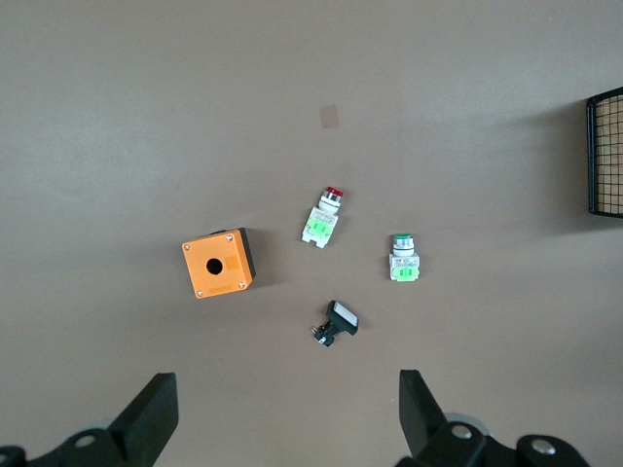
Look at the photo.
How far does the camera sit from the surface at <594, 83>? Around 49.4 cm.
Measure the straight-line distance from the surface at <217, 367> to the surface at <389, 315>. roughly 27.7 cm
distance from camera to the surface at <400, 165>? The camera is 52.2 cm from the surface at <400, 165>.
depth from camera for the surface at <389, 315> Close to 55.9 cm.
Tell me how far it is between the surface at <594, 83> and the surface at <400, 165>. About 27.3 cm, straight-line.
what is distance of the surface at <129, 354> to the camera 58.7 cm or so.
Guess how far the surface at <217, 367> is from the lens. The surface at <217, 367> sits about 58.5 cm away.
